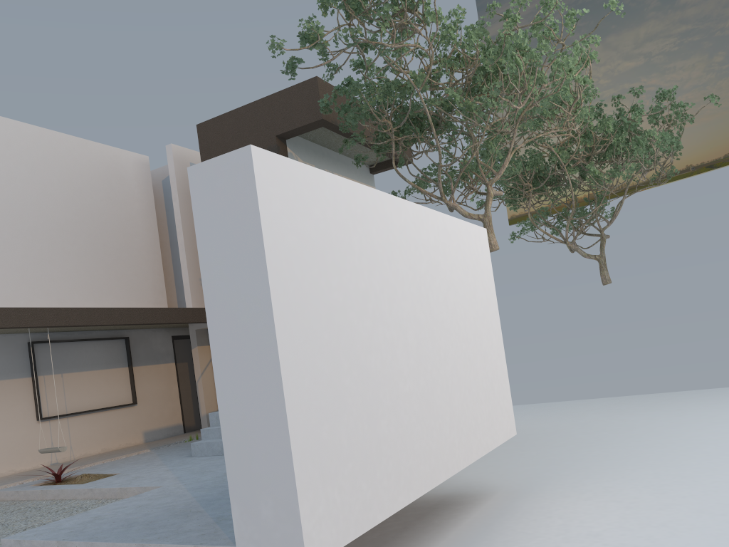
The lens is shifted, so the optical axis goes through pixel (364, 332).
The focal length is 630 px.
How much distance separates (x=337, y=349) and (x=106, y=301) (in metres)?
8.99

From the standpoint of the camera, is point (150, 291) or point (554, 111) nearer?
point (554, 111)

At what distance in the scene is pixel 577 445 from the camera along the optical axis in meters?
9.35

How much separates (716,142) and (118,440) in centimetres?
1678

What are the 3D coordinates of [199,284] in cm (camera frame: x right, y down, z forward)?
(-333, -98, 1271)

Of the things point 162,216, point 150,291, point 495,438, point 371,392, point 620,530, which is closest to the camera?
point 371,392

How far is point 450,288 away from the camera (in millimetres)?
5903

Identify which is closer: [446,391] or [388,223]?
[388,223]

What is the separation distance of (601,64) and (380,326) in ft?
59.9

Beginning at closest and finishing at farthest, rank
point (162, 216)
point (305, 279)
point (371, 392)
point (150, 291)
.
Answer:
point (305, 279), point (371, 392), point (150, 291), point (162, 216)

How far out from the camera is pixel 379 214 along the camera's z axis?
4805 mm

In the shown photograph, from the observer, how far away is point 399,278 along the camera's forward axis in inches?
195

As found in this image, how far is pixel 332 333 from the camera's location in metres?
3.97

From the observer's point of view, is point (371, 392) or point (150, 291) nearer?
point (371, 392)

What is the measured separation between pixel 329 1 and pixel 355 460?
633 cm

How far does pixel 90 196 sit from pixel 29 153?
126 centimetres

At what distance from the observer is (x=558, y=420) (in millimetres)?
12195

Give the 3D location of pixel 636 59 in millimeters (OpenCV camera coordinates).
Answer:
(8007, -8058, 18529)

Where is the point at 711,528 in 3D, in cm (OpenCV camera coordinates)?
(277, 156, 502)

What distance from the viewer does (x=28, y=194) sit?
10.6 m

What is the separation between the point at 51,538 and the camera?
15.0 ft

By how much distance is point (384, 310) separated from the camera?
465 cm

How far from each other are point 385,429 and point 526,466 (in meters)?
4.56
